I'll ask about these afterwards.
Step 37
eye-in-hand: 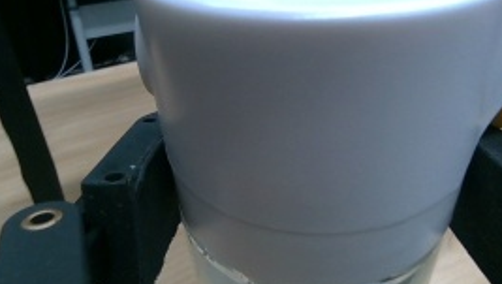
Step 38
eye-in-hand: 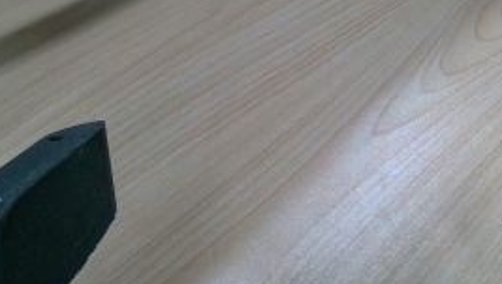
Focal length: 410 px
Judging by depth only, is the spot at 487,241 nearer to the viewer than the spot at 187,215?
Yes
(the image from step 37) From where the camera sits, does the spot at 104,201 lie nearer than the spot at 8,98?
Yes
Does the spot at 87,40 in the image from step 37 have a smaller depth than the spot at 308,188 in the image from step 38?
No
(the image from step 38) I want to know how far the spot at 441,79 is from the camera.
About 16.7 cm
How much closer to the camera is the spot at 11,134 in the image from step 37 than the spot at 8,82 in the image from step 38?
3.4 cm
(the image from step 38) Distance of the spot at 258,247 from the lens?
About 13.2 cm
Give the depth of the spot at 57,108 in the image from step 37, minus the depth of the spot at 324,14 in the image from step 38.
25.0 cm
